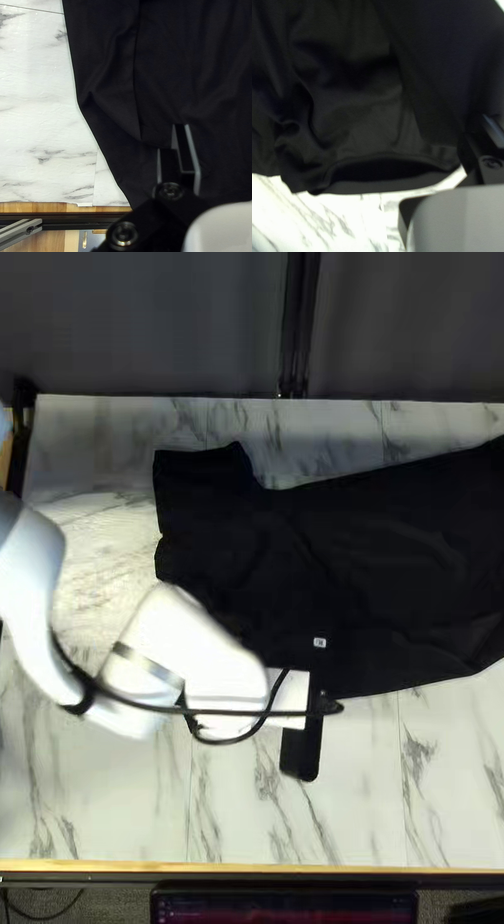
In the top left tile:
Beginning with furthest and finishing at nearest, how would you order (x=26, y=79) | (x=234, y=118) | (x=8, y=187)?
(x=234, y=118), (x=8, y=187), (x=26, y=79)

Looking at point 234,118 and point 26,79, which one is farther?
point 234,118

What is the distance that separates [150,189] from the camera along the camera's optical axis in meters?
0.476

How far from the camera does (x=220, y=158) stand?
497 mm

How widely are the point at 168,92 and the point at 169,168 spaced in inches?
13.49

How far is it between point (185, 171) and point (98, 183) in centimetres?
37.9

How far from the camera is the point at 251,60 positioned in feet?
1.528

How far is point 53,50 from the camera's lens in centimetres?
42.1

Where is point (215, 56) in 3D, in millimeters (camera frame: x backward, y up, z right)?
(-457, 105, 134)

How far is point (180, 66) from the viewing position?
45.2 centimetres

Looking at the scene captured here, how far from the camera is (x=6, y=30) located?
16.02 inches

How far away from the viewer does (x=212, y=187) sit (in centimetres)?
50.8

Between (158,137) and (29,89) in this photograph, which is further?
(158,137)

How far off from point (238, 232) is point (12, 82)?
0.403 metres

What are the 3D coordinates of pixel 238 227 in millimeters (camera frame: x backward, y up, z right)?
(-72, -24, 27)

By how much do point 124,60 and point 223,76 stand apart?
0.515ft

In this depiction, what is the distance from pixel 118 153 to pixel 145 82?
112 mm

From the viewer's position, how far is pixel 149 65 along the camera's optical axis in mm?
444

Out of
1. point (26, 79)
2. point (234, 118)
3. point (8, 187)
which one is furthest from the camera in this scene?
point (234, 118)

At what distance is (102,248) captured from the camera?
3.74 inches

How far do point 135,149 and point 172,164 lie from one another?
33.8 centimetres

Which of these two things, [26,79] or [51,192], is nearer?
[26,79]

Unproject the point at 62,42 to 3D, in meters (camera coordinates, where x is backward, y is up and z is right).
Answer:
(-0.421, 0.111, -0.085)
